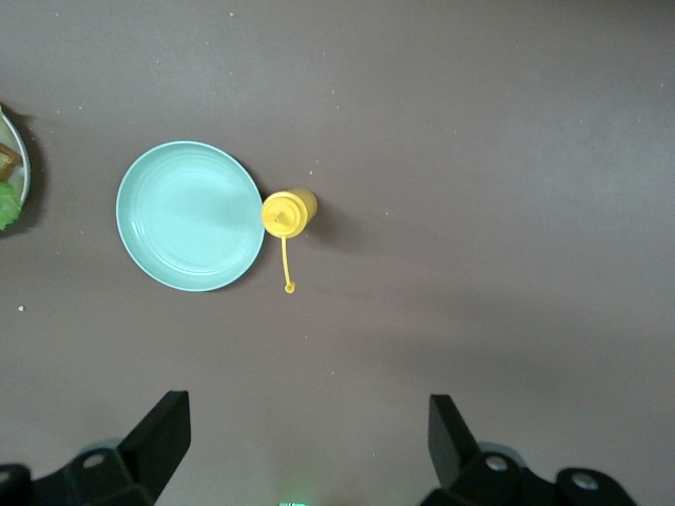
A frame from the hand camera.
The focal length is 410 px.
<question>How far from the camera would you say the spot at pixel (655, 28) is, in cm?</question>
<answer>49.3 centimeters.</answer>
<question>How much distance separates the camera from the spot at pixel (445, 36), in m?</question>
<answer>0.503 meters.</answer>
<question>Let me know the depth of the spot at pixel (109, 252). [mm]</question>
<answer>578 millimeters.</answer>
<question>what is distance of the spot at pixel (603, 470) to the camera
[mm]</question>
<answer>618 millimeters.</answer>
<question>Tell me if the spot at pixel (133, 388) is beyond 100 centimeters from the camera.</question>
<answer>No.</answer>
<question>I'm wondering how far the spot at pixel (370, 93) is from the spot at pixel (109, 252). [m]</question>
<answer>0.424 meters.</answer>
